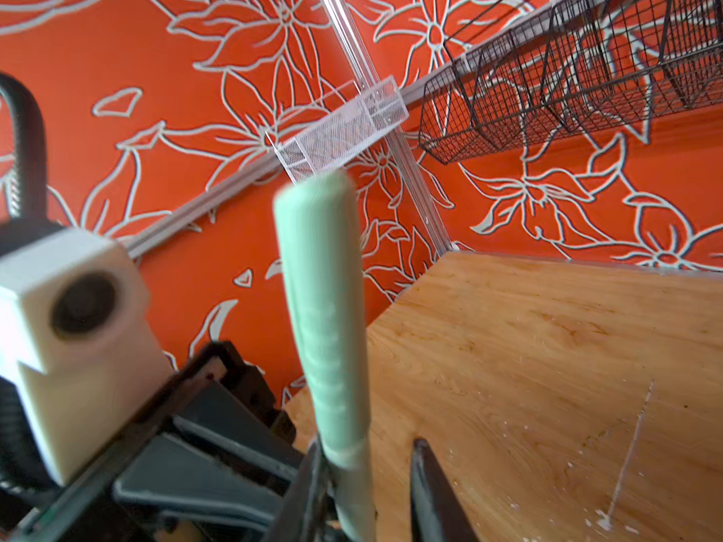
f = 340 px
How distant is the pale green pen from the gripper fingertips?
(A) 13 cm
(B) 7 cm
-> B
